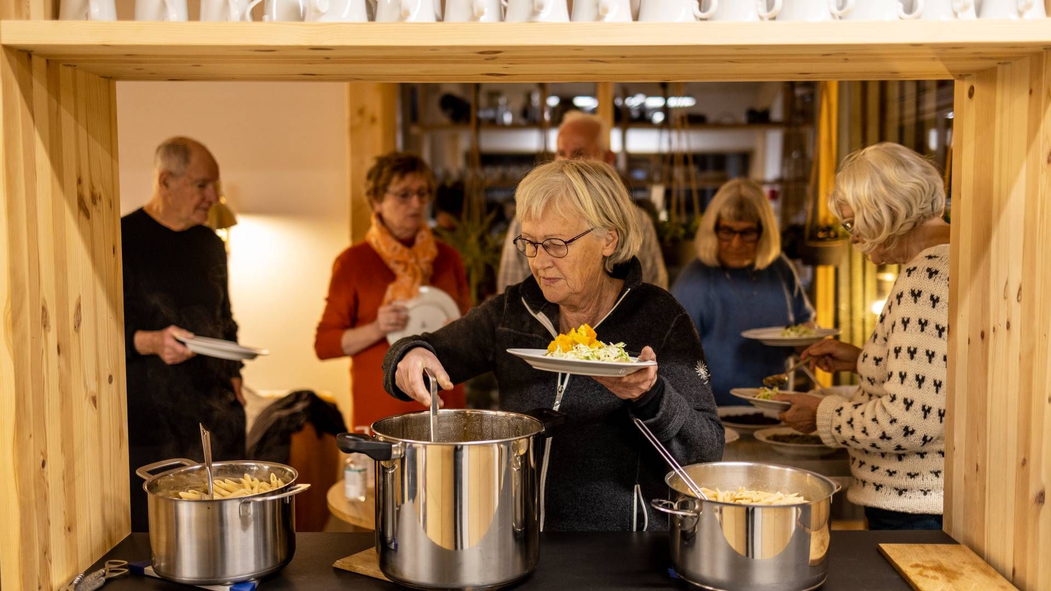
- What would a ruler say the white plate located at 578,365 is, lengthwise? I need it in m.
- About 0.25 meters
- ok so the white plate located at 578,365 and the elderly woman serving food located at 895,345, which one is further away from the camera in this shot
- The elderly woman serving food
